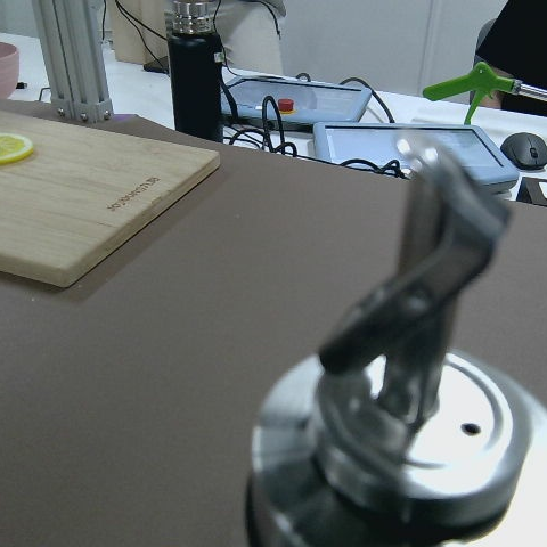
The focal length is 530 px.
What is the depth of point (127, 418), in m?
0.28
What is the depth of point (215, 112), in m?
0.77
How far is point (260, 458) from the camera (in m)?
0.20
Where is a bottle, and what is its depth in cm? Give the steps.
Location: (194, 42)
Opposite edges: (170, 71), (220, 71)
Apparent span = 220 − 170 = 50 px
True span ≈ 6.9 cm
Depth = focal length × true span ÷ apparent span = 530 × 6.9 ÷ 50 = 73.1 cm
